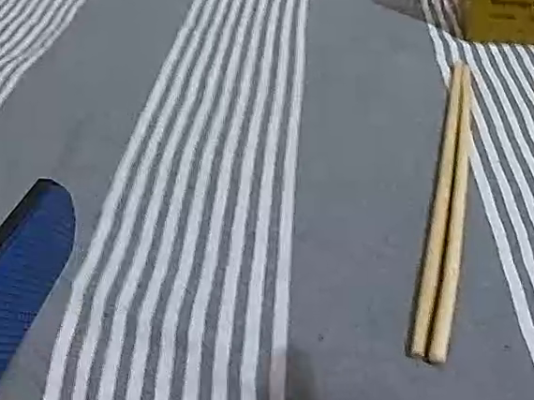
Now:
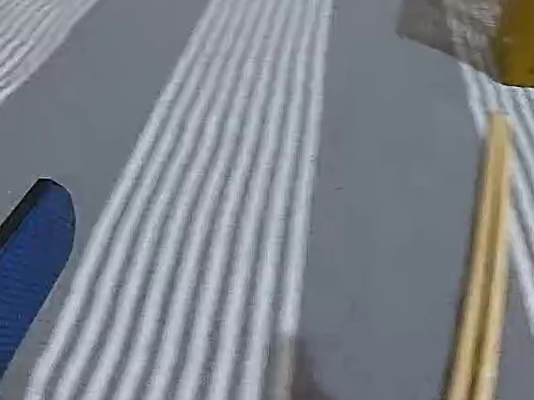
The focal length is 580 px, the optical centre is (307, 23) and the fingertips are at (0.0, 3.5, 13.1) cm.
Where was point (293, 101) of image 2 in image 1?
[278, 77]
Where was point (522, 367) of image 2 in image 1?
[484, 263]
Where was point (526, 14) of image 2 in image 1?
out of view
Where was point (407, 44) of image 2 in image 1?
[380, 12]
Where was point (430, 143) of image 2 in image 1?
[401, 93]
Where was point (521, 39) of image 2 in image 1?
[478, 1]
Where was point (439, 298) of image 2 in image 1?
[411, 211]
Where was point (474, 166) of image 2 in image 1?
[440, 109]
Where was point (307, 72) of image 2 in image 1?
[290, 48]
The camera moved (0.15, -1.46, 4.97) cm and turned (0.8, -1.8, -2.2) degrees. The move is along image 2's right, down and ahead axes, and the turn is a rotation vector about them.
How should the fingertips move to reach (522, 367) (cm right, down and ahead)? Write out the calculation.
In image 1: (484, 263)
Lens distortion: too large to triangulate
Depth ≈ 16.7 cm
Right of the camera ≈ 7.5 cm
Down from the camera ≈ 12.1 cm
Offset = (right, down, depth) - fingertips = (7.5, 12.1, 16.7) - (0.0, 3.5, 13.1) = (7.5, 8.6, 3.6) cm
Would closing now pinch that exact spot? no
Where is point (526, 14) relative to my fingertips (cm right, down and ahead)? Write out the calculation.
In image 1: out of view, so can't triangulate
Depth ≈ 32.7 cm
Right of the camera ≈ 13.0 cm
Down from the camera ≈ -0.5 cm
Offset = (right, down, depth) - fingertips = (13.0, -0.5, 32.7) - (0.0, 3.5, 13.1) = (13.0, -4.0, 19.6) cm
Would closing now pinch that exact spot? no
